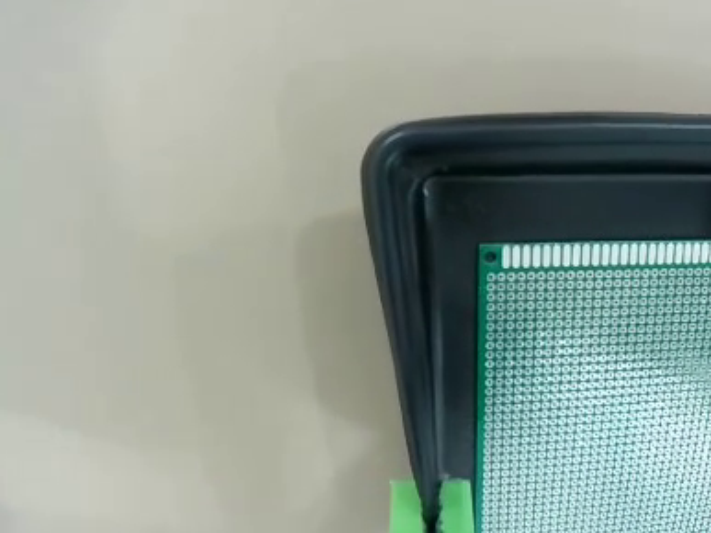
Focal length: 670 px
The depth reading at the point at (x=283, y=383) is 0.169 meters.
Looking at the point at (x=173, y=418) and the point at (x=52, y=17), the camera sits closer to the point at (x=52, y=17).
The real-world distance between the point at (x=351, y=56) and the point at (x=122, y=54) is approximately 0.056 meters.
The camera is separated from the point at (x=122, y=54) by 0.150 meters.
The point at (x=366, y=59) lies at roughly 0.149 meters from the camera.
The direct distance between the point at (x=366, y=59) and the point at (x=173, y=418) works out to 0.105 meters.
